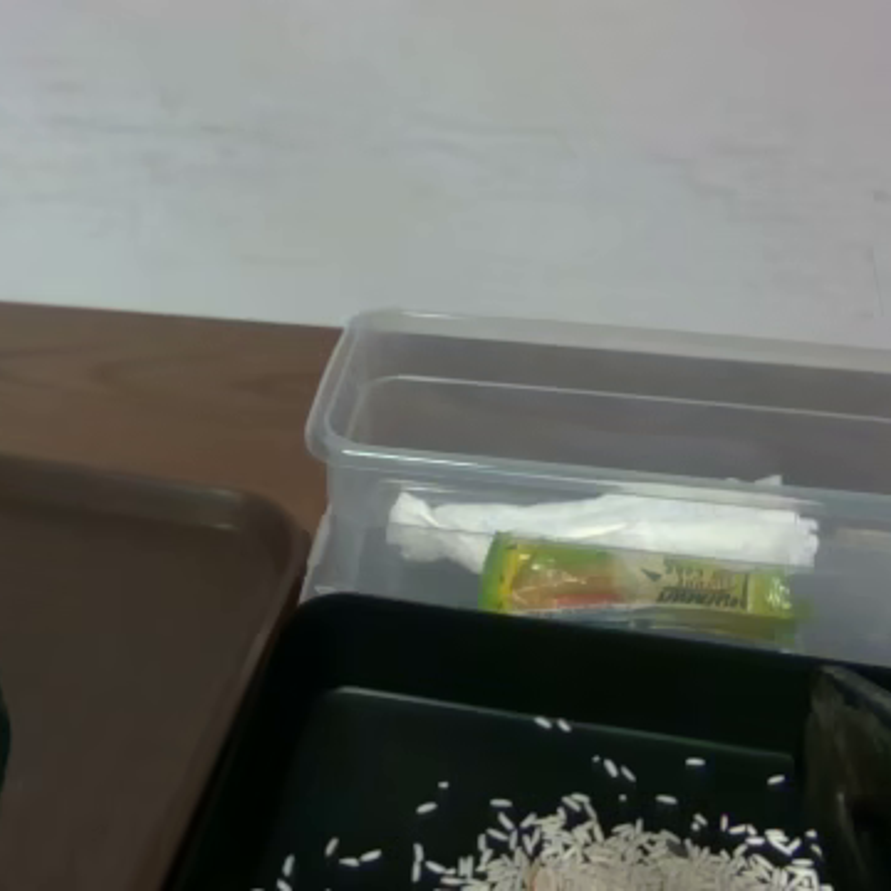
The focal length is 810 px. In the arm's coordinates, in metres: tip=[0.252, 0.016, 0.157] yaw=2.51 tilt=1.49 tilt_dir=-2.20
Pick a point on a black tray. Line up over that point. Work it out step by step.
Black tray: pixel (402, 694)
Going straight down, the gripper lands: below the image
Offset right in the image ≈ 0.004 m
Offset up in the image ≈ 0.159 m
Image right, in the arm's axes = (cos(yaw), sin(yaw)) = (cos(2.51), sin(2.51)) = (-0.807, 0.590)
Image up, in the arm's axes = (-sin(yaw), cos(yaw)) = (-0.590, -0.807)
Move = offset right × image right + offset up × image up = 0.004 × (-0.807, 0.590) + 0.159 × (-0.590, -0.807) = (-0.097, -0.126) m
New position = tip + move = (0.252, 0.016) + (-0.097, -0.126) = (0.155, -0.110) m
Distance to move = √((-0.097)² + (-0.126)²) = 0.159 m
Lined up before moving (within 0.02 m)? 0.159 ≥ 0.02, so no
